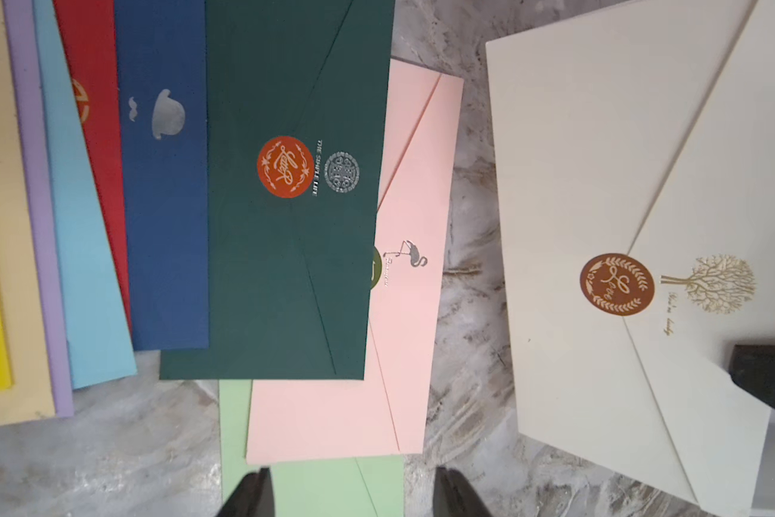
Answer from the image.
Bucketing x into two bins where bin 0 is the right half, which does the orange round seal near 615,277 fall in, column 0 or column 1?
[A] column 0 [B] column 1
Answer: A
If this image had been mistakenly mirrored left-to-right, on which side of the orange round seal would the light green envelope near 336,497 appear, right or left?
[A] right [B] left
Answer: A
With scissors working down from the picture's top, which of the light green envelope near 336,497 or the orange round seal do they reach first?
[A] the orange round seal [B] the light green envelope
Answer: A
